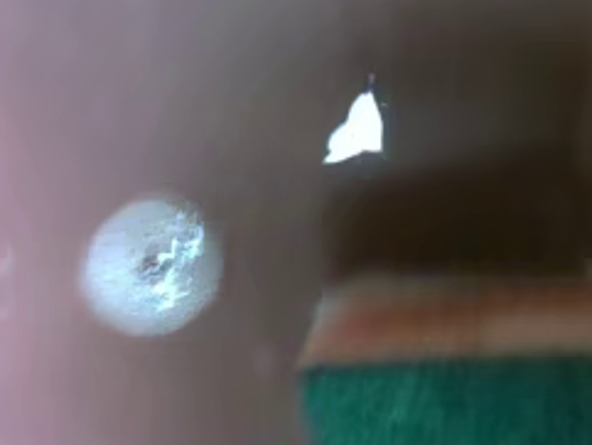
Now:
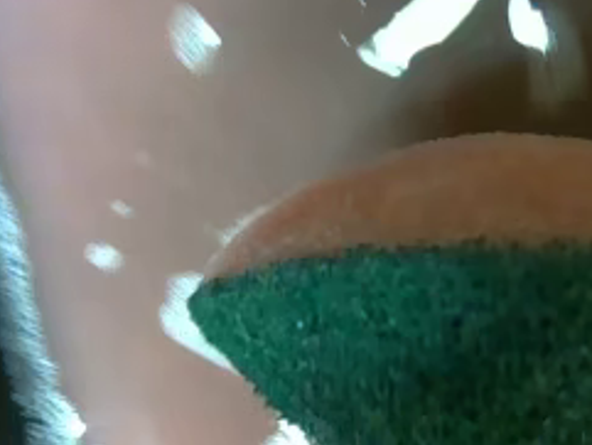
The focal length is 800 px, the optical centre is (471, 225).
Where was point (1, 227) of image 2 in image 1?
out of view
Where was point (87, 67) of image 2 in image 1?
out of view
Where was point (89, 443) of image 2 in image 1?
out of view
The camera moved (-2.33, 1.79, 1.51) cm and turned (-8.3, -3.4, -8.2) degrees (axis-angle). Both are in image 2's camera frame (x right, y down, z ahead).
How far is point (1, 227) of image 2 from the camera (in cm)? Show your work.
Same point in image 1: out of view, so can't triangulate
Depth ≈ 13.0 cm
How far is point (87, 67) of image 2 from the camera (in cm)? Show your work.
Same point in image 1: out of view, so can't triangulate
Depth ≈ 12.1 cm
